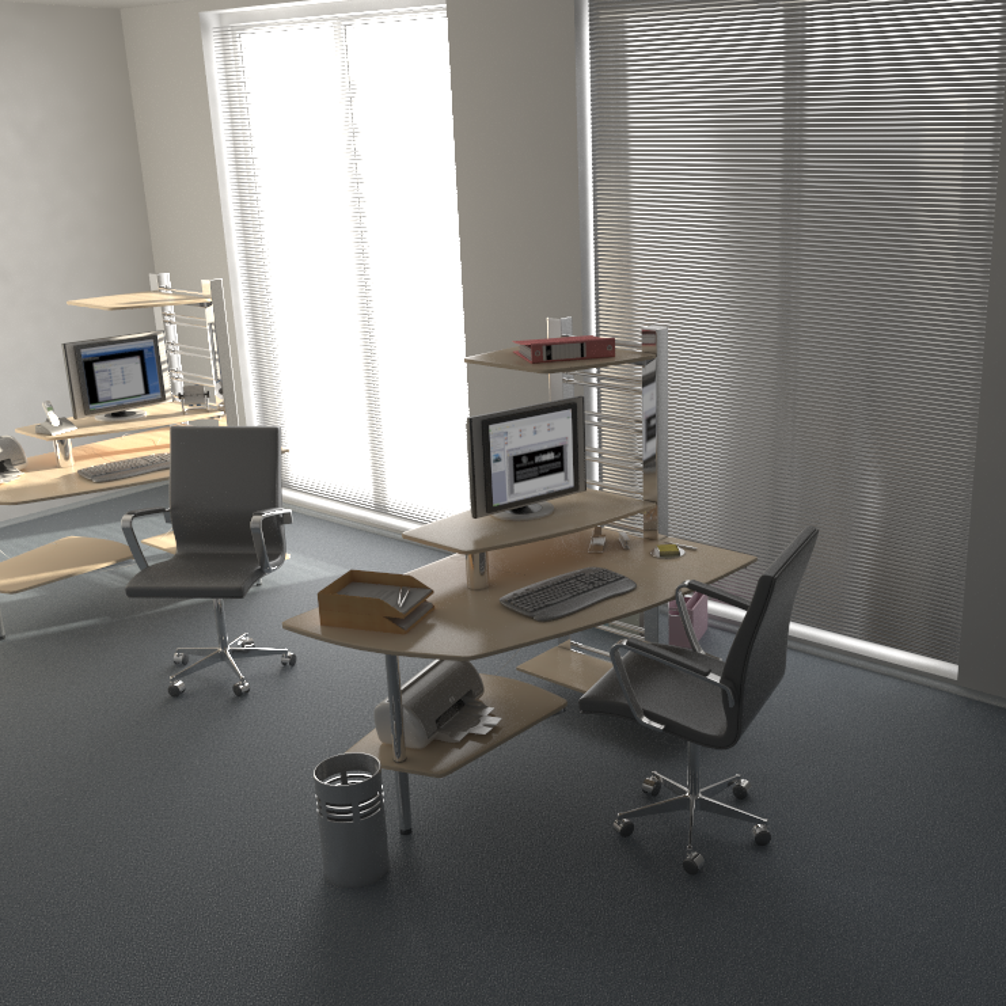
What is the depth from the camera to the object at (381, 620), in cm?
402.9
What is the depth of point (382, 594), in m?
3.981
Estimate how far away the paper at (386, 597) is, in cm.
401.6
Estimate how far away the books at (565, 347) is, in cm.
449.9
